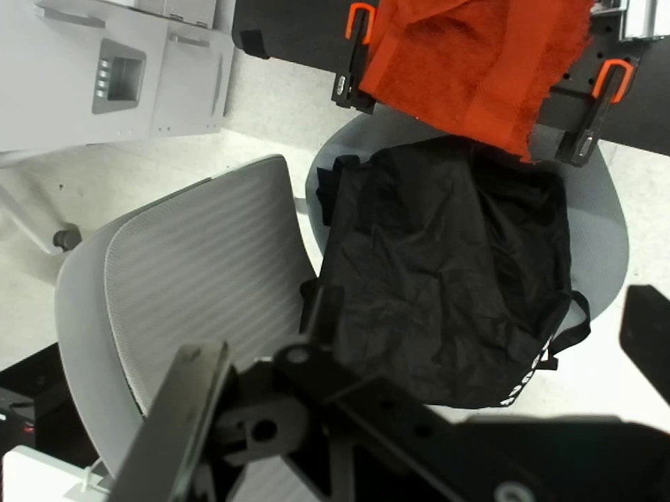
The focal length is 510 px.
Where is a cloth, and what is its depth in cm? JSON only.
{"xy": [468, 56], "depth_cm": 53.3}
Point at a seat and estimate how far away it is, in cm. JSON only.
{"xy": [189, 272], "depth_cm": 61.8}
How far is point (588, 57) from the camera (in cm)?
50.6
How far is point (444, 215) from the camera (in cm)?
62.8
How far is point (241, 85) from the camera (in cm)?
140.4
